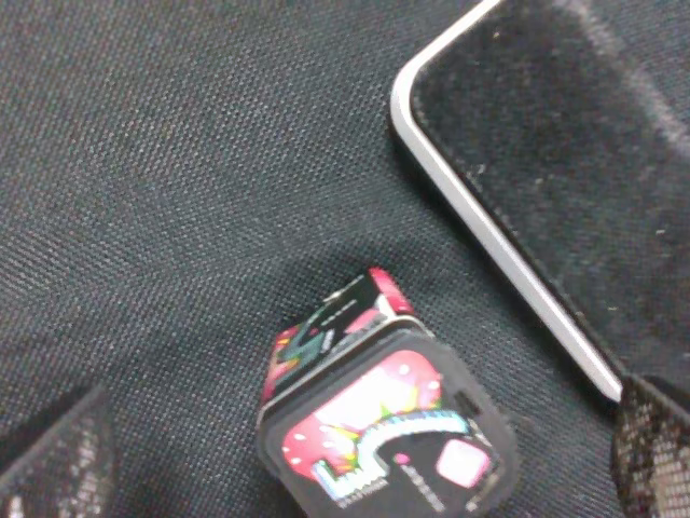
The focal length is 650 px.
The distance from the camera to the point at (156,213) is 19 cm.
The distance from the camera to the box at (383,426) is 13 cm.
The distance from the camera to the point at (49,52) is 19 cm.
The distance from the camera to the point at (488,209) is 18 cm.
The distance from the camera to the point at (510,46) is 17 cm.
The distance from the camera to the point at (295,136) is 20 cm.
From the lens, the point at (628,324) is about 18 cm away.
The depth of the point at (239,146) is 19 cm.
